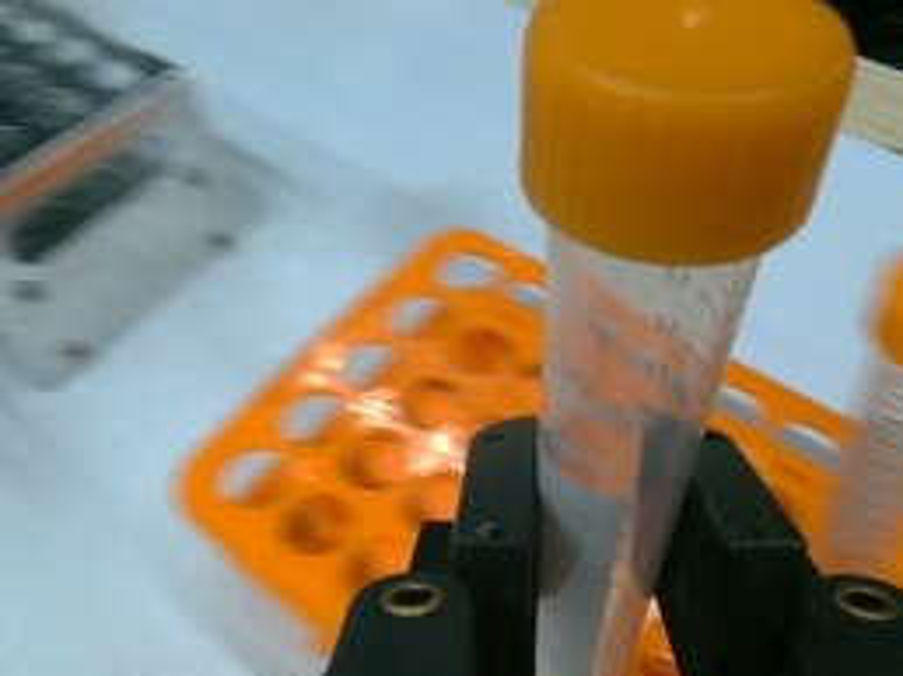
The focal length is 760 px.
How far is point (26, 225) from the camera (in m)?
0.243
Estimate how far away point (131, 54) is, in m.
0.264
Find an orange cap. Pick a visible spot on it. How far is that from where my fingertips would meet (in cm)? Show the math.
Where the fingertips would meet: pixel (577, 464), depth ~ 11.2 cm
Orange cap: pixel (684, 92), depth ~ 4.4 cm
Forward = object depth - fingertip depth = 4.4 - 11.2 = -6.8 cm
Right of the fingertips ~ 0.1 cm
Down from the fingertips ~ -2.6 cm
Total distance = sqrt(forward**2 + right**2 + down**2) = sqrt((-6.8)**2 + 0.1**2 + (-2.6)**2) = 7.3 cm
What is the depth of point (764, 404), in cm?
20.5
